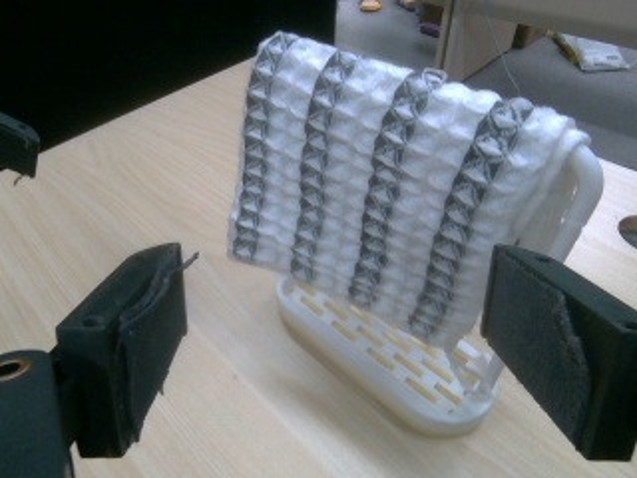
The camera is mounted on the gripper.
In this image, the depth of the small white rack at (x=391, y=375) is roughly 275 mm.
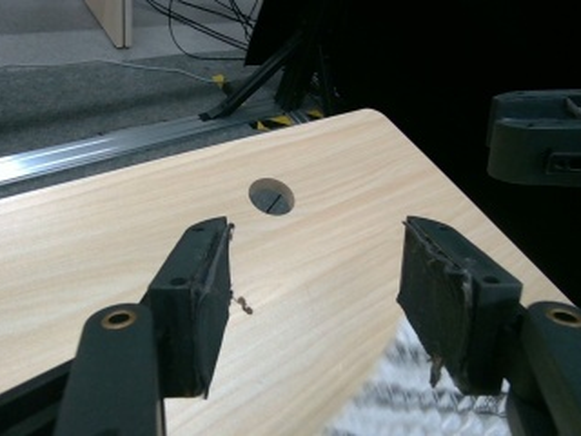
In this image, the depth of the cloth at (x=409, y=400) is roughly 309 mm.
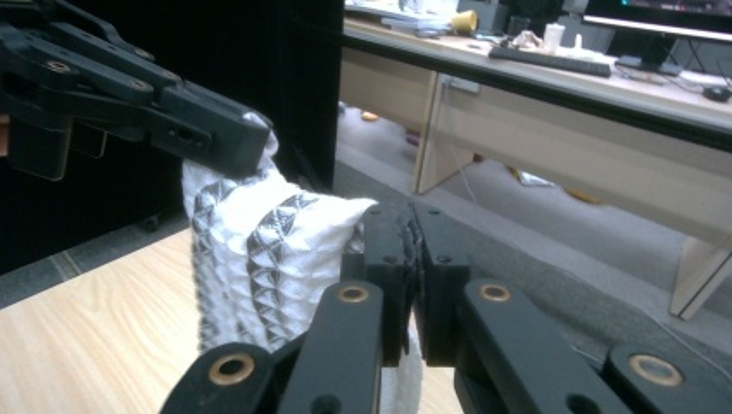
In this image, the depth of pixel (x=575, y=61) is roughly 1313 mm.
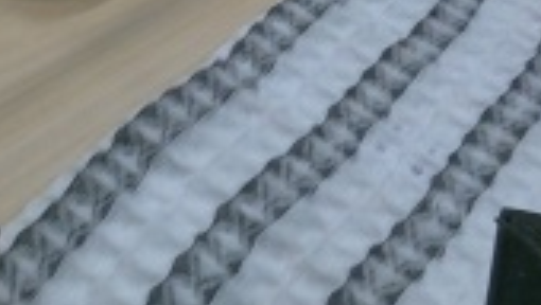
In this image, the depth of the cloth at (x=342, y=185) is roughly 200 mm.
